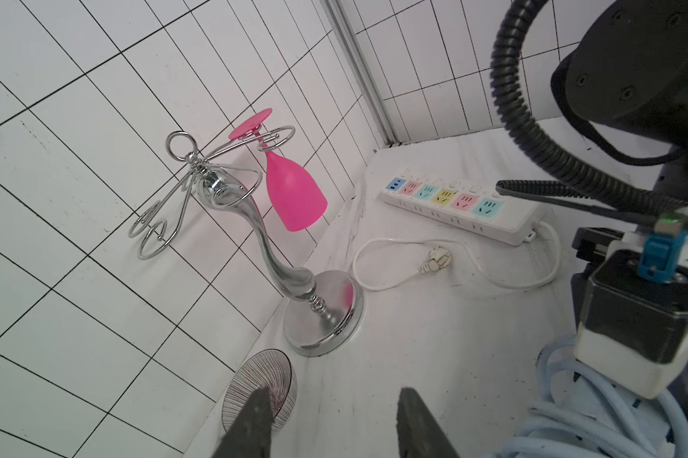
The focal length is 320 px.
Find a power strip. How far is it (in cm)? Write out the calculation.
Position in the image: (464, 203)
Opposite edges: (455, 226), (469, 181)
Span in pixels = √((469 - 455)² + (226 - 181)²) = 47 px
Physical span ≈ 7.9 cm
Distance = focal length × physical span / span in pixels = 320 × 7.9 / 47 = 53.8 cm
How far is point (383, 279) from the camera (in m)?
0.53
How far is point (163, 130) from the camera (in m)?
0.48
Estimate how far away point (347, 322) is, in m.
0.49
